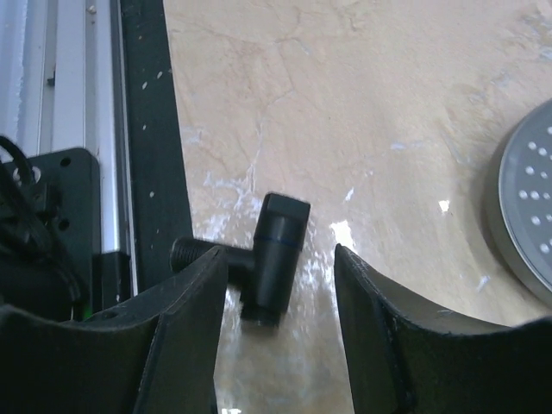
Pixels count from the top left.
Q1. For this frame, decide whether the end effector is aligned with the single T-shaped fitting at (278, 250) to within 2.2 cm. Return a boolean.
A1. True

